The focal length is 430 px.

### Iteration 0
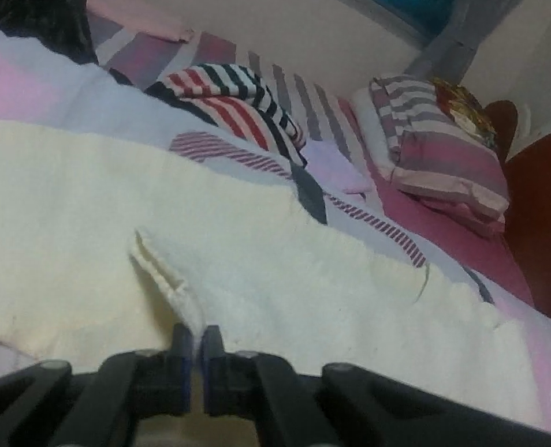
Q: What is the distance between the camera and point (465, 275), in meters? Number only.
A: 0.423

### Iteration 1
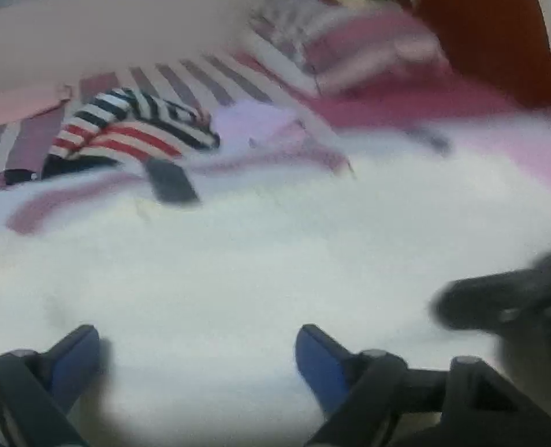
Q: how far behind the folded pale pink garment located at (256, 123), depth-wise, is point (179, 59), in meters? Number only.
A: 0.690
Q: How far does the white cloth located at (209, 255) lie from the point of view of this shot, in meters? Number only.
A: 0.218
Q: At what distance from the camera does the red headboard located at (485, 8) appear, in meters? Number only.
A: 1.221

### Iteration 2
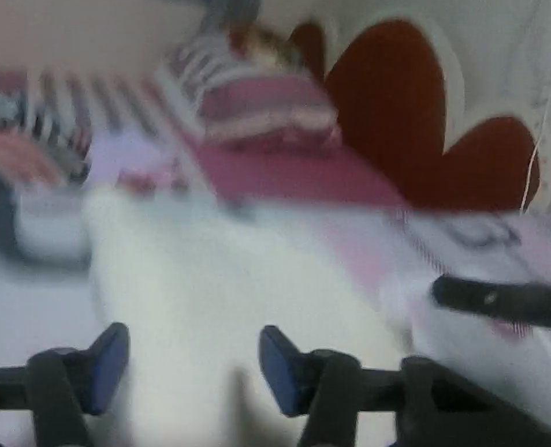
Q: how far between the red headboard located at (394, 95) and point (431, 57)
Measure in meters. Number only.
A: 0.207
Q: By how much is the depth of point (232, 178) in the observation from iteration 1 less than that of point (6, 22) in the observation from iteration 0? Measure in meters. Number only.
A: 0.245
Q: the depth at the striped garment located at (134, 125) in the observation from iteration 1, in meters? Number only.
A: 0.695

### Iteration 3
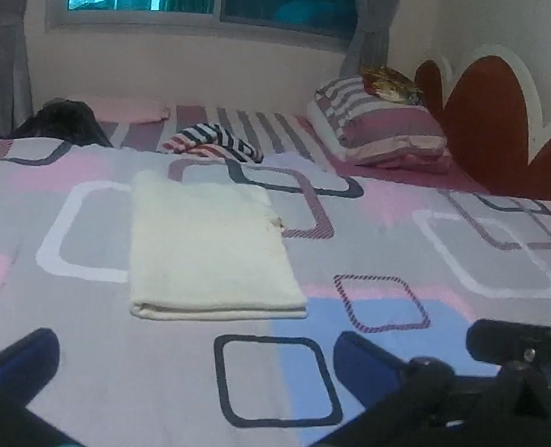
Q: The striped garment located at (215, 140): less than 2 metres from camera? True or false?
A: true
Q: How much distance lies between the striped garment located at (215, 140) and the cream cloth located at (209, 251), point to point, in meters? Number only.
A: 0.816
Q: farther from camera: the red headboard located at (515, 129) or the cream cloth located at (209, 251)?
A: red headboard
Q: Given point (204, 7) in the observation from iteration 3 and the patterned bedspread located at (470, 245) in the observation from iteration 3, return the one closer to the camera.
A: patterned bedspread located at (470, 245) in the observation from iteration 3
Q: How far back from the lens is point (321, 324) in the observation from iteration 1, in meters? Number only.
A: 0.183
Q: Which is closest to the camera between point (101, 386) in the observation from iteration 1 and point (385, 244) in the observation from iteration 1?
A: point (101, 386) in the observation from iteration 1
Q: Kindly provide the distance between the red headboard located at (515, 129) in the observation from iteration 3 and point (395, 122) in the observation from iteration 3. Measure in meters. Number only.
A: 0.533
